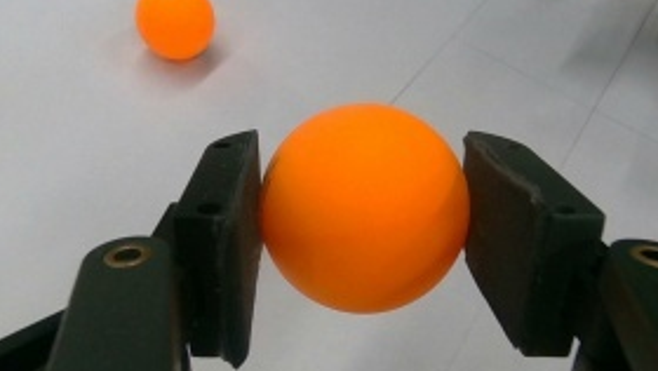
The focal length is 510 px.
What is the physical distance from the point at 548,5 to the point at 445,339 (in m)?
0.25

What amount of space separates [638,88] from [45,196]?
12.87 inches

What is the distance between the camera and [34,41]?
11.11 inches

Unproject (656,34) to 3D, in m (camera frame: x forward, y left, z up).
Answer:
(0.340, -0.216, 0.099)

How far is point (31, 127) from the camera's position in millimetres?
247

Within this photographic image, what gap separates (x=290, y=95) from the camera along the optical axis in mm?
276

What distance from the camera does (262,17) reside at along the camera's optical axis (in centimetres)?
31.0

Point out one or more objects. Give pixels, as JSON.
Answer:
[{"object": "orange ball", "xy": [365, 207]}]

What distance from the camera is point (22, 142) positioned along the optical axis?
0.24 meters

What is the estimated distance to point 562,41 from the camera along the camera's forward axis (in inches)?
12.88

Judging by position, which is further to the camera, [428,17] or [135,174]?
[428,17]

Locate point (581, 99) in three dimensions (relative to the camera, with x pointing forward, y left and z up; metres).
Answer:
(0.296, -0.145, 0.049)

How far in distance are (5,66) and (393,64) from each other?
208 mm

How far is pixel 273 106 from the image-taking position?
10.62 inches

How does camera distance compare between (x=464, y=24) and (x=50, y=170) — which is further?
(x=464, y=24)

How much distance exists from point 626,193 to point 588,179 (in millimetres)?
20

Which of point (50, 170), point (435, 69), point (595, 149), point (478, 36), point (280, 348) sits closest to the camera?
point (280, 348)

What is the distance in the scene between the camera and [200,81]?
276mm
